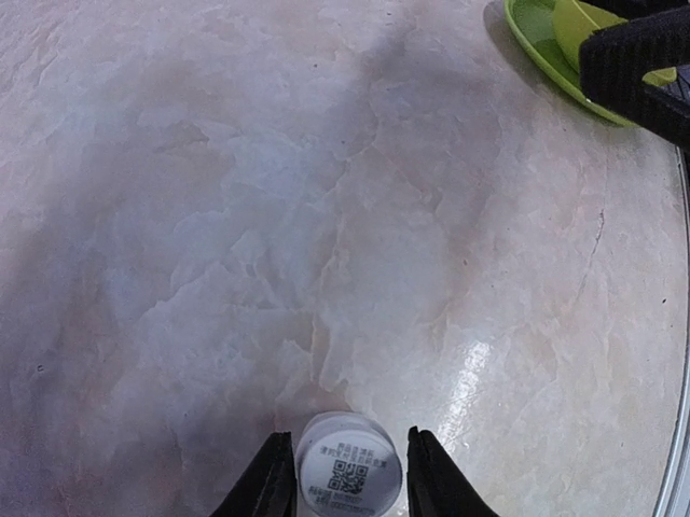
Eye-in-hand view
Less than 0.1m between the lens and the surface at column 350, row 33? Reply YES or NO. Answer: NO.
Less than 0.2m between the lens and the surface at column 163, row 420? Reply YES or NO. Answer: YES.
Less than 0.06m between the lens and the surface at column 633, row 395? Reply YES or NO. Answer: NO.
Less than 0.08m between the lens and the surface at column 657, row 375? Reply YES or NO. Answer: NO.
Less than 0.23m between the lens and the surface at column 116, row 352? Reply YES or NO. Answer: YES.
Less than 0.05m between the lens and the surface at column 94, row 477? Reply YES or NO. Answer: NO.
